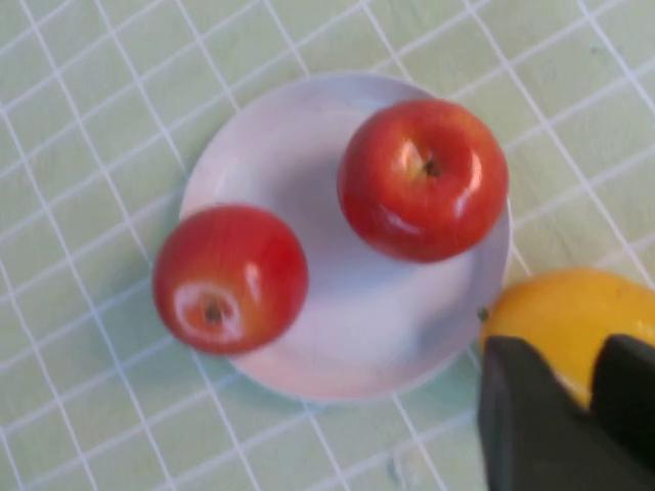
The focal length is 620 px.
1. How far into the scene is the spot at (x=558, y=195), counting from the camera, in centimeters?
32.8 cm
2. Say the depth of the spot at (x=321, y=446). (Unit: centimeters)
34.8 cm
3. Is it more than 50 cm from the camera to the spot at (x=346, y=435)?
nope
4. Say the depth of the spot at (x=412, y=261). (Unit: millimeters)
295 mm
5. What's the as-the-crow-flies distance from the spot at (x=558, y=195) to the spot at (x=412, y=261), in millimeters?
94 mm
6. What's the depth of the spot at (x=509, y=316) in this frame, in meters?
0.283 m
